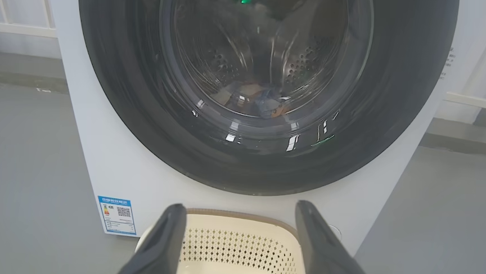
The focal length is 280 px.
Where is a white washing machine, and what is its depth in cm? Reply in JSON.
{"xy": [255, 70], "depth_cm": 43.8}
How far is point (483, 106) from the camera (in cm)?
126.1
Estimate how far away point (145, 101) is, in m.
0.395
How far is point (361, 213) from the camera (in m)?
0.545
